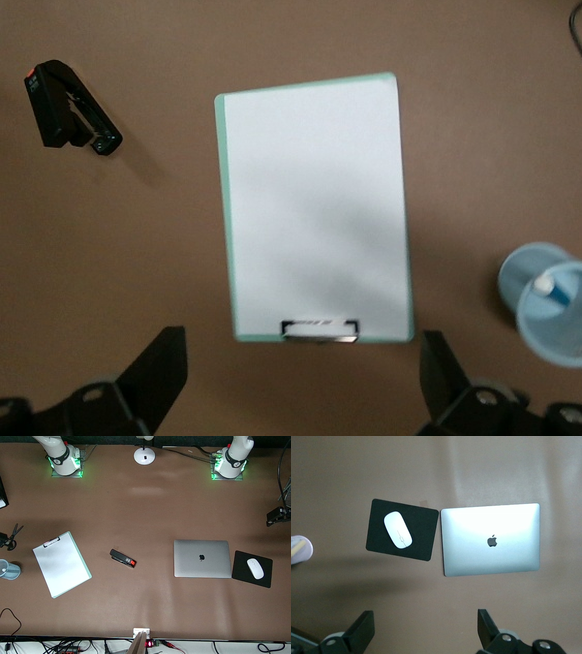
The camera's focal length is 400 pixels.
Q: How long is a straight line from the fingertips to the cup at (579, 328)? Give it in cm. Just the number.
A: 33.3
Q: How far ahead of the fingertips, in the direction they point, is the marker at (550, 288)? Give it in cm. Just the number.
A: 15.2
Q: How far must I translate sideways so my jaws align with the marker at (550, 288)? Give it in cm.
A: right: 18.7
